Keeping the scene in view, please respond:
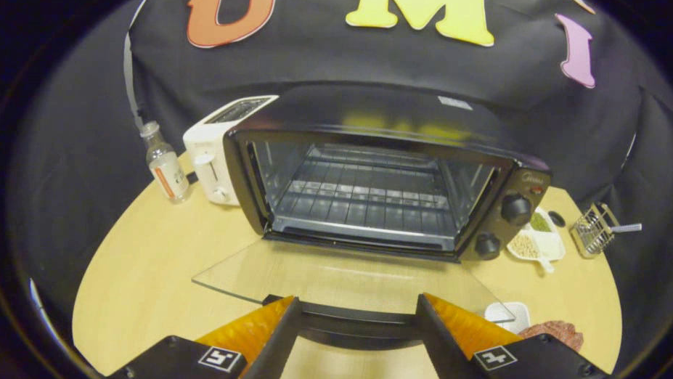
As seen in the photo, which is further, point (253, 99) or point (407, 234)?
point (253, 99)

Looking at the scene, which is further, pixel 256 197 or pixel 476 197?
pixel 256 197

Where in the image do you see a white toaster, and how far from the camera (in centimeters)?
(215, 155), 32.0 centimeters

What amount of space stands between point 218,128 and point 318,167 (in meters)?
0.185

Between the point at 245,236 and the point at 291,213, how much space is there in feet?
0.321

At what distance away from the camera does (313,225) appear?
0.305 metres

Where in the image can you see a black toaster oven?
(389, 162)

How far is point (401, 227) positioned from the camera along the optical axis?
0.969 ft

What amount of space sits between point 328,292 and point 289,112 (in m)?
0.246

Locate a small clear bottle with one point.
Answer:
[166,164]

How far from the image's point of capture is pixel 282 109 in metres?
0.243

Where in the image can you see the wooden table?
(143, 286)

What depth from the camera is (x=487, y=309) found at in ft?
0.611

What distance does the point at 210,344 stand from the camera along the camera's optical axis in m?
0.070

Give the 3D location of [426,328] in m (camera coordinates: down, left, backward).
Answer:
(0.092, -0.051, -0.105)

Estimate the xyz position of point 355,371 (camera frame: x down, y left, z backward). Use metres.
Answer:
(0.226, -0.014, -0.178)

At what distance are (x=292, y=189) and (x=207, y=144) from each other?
0.158 m

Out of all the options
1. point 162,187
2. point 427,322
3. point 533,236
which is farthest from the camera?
point 162,187

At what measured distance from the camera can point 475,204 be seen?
227 mm

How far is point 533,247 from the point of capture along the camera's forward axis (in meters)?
0.277

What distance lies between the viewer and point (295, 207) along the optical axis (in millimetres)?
325

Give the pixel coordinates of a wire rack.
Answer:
(368, 199)

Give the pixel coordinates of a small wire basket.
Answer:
(595, 229)
